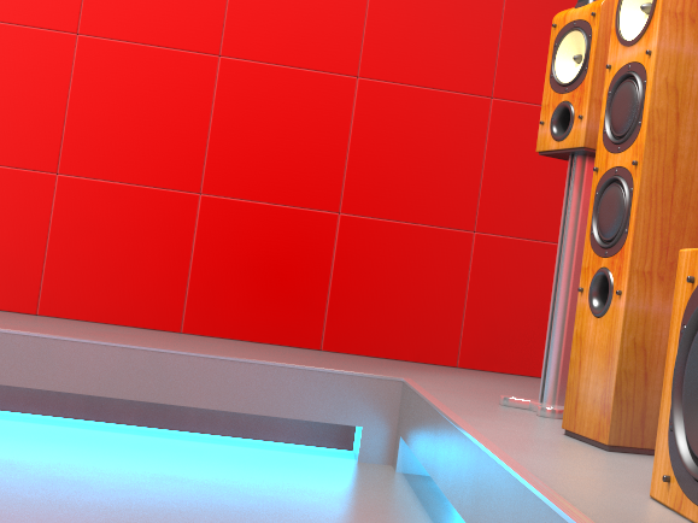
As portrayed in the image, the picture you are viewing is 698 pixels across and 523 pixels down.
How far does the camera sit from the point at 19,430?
2.89 meters

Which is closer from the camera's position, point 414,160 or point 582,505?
point 582,505

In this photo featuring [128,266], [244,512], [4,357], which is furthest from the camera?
[128,266]

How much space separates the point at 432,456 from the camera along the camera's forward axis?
238 centimetres

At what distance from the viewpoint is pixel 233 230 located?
384cm

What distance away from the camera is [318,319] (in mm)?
3858

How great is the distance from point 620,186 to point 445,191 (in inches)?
72.4

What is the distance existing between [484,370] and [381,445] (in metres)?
0.93

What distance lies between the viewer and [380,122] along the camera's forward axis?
12.7ft

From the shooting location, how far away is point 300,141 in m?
3.86

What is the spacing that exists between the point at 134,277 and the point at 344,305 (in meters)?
0.75

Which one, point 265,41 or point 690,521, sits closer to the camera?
point 690,521

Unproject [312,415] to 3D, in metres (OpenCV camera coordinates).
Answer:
(-0.10, 0.44, 3.05)

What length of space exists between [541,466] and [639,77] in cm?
82

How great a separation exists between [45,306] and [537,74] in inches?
77.0

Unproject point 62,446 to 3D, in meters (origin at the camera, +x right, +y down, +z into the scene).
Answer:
(-0.72, 0.47, 2.74)

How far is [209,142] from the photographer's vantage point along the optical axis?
3.84 meters

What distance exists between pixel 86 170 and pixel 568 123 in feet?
6.18

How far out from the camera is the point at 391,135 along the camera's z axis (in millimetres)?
3884

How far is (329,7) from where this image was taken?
3.88 meters

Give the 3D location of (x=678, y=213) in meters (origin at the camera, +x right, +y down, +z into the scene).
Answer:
(0.63, -0.09, 2.01)

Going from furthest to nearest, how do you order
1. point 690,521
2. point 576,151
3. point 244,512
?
point 576,151 → point 244,512 → point 690,521

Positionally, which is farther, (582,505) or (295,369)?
(295,369)
